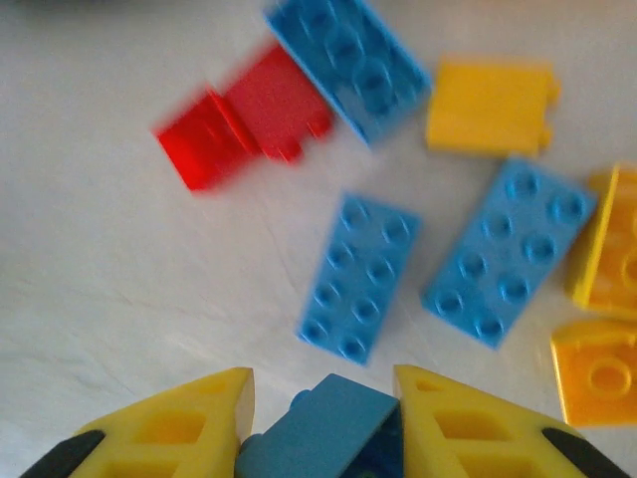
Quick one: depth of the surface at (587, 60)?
It's about 14.3 cm away.
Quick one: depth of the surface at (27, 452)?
It's about 23.4 cm away.
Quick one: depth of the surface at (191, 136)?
It's about 16.1 cm away.
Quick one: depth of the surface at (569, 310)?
It's about 15.3 cm away.
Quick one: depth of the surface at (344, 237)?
It's about 15.1 cm away.
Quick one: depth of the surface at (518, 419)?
It's about 6.5 cm away.
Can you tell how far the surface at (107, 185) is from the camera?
The depth is 19.9 cm.
